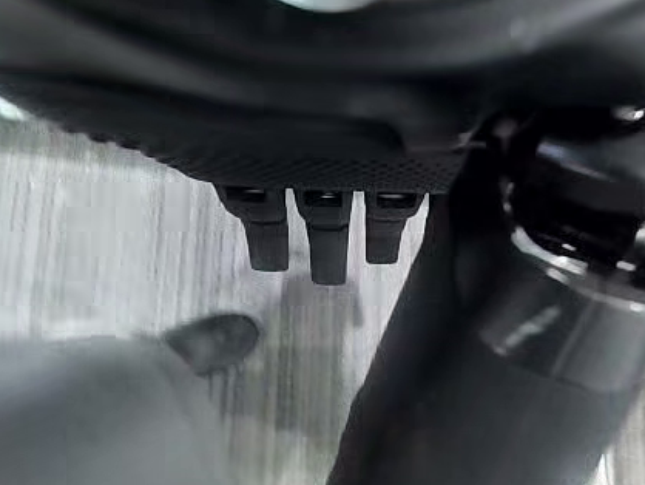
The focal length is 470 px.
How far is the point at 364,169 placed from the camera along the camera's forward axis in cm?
7.2

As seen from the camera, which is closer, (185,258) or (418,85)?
(418,85)

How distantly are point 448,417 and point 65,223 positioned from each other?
2.197 feet

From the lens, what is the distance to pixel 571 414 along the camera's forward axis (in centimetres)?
5.9

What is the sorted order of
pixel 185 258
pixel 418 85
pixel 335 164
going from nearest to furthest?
pixel 418 85, pixel 335 164, pixel 185 258

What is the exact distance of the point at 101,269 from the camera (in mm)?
638

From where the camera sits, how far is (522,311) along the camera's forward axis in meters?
0.057

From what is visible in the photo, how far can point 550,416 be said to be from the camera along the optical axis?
0.059 metres

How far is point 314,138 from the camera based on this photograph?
6.3 cm

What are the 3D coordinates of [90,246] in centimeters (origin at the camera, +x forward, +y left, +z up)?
(64.3, 29.0, -0.7)

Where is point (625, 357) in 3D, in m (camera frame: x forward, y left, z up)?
(0.055, -0.039, -0.015)

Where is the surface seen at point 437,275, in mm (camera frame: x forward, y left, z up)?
(69, -17, -5)

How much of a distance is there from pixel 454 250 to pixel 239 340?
0.580 meters

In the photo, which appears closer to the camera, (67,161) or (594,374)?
(594,374)

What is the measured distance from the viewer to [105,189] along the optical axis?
2.170 ft

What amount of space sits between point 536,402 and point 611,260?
0.069ft

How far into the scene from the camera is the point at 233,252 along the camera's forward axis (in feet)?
2.185

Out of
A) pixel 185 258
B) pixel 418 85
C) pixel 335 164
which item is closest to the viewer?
pixel 418 85

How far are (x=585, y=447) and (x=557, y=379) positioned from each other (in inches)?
0.64

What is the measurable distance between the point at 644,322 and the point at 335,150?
0.046m

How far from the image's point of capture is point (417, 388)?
0.241 ft

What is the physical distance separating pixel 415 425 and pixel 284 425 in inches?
23.39

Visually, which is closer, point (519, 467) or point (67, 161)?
point (519, 467)
